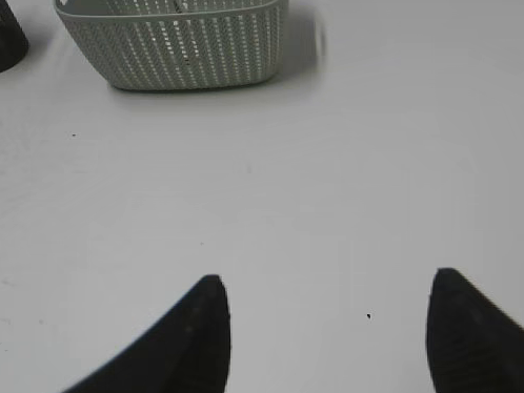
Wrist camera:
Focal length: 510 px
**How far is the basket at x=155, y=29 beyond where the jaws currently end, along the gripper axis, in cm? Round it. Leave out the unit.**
37

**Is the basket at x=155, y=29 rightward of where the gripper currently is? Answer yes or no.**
No.

